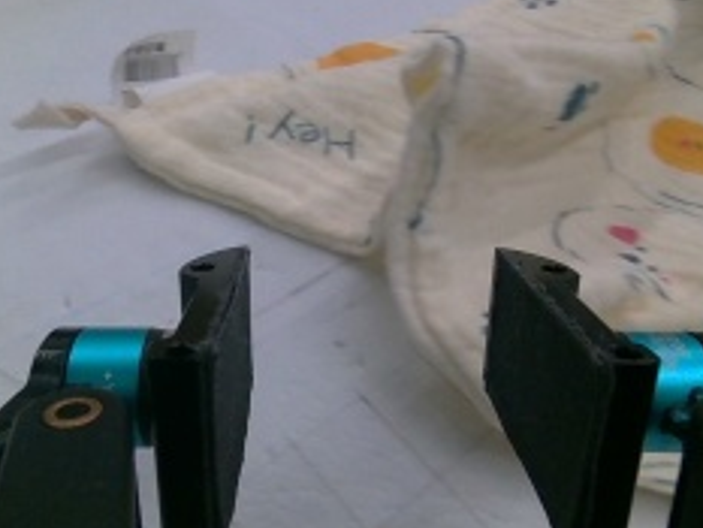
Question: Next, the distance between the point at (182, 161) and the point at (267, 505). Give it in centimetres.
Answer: They're about 9.9 cm apart.

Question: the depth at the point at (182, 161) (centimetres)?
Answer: The camera is 18.1 cm from the point at (182, 161).

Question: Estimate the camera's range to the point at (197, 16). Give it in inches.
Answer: It's 9.8 in away.

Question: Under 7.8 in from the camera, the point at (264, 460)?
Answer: Yes.

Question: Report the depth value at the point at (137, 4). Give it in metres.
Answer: 0.250 m.

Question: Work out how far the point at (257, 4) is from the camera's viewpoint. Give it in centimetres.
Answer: About 26.3 cm from the camera.

